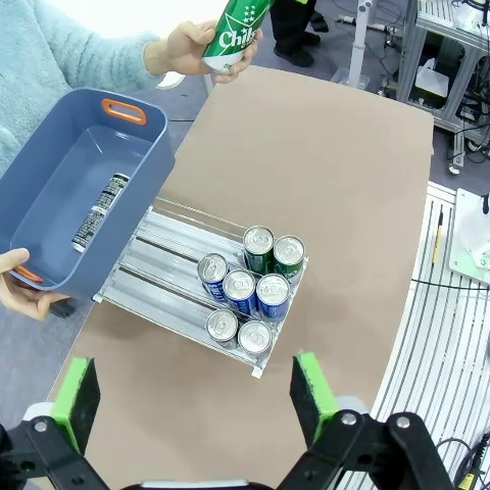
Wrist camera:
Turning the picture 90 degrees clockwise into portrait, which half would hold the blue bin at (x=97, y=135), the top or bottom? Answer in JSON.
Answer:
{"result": "top"}
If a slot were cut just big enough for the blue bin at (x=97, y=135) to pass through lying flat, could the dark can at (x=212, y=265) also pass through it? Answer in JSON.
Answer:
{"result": "yes"}
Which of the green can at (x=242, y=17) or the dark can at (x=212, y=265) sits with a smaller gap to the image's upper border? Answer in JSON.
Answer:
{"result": "the green can"}
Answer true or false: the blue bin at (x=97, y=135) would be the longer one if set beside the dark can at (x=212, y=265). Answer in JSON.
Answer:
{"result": "true"}
